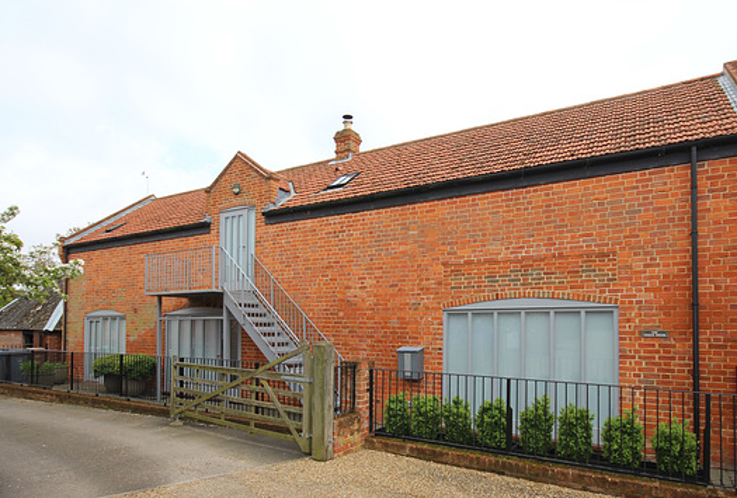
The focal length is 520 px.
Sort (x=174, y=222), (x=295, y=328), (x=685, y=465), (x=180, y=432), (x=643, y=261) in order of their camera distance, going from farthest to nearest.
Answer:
(x=174, y=222) → (x=295, y=328) → (x=180, y=432) → (x=643, y=261) → (x=685, y=465)

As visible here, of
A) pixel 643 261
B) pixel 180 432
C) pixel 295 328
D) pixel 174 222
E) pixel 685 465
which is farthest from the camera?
pixel 174 222

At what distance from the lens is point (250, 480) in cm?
642

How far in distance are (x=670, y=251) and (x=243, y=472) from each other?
6461mm

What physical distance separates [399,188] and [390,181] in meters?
0.59

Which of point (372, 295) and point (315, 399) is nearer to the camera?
point (315, 399)

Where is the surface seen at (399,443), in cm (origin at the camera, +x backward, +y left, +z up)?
(-761, -45, -284)

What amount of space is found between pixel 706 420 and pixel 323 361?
4.68 m

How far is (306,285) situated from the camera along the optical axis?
11068 mm

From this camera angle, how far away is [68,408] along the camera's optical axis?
39.1 ft

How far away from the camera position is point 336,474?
662 centimetres

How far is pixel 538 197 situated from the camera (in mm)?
8229

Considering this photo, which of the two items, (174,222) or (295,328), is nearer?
(295,328)

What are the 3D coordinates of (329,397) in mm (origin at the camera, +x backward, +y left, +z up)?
(-7316, 548, -2083)

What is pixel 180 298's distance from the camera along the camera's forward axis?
13.8 metres

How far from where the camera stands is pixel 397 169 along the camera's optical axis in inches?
427

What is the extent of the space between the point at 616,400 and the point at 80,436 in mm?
8581

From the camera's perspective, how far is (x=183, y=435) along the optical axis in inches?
348

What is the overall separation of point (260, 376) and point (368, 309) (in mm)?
2621

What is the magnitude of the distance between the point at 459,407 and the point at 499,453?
2.96ft

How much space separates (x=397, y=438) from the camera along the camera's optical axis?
25.8 ft

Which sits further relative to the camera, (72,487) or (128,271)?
(128,271)

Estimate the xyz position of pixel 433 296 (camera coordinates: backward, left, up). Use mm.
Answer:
(-9174, -1146, -844)
